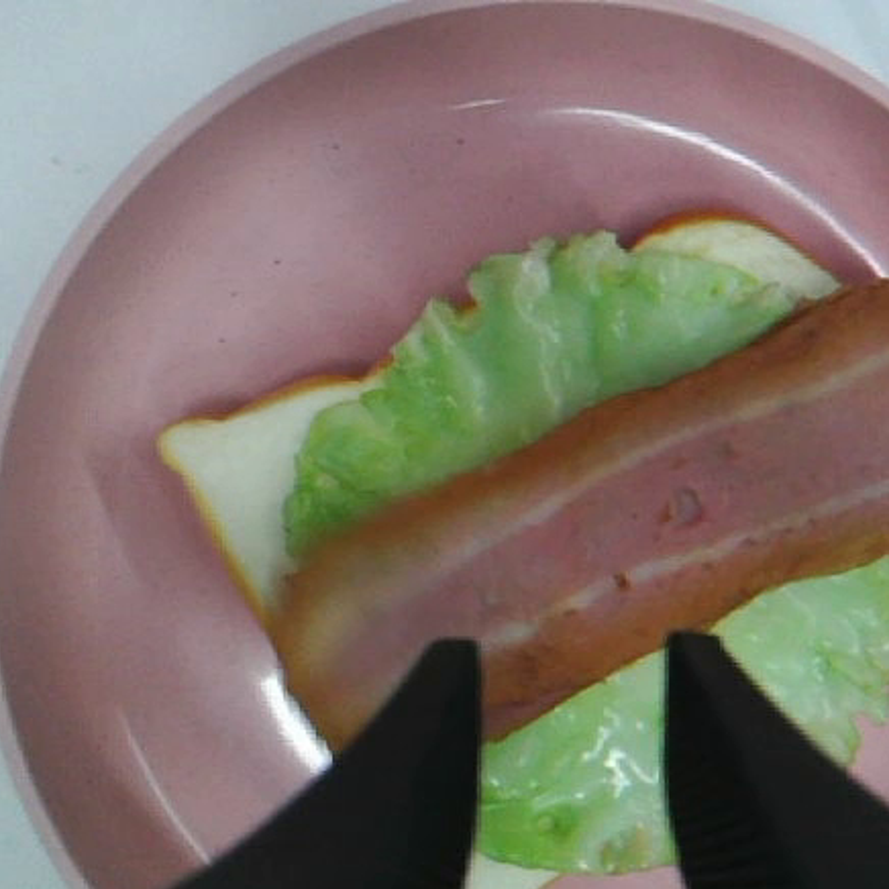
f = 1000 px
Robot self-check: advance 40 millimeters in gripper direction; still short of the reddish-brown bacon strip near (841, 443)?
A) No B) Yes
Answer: B
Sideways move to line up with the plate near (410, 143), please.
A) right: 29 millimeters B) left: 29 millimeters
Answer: B
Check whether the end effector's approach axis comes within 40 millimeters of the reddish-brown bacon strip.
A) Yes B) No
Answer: B
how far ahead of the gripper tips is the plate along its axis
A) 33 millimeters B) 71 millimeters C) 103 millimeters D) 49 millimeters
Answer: C
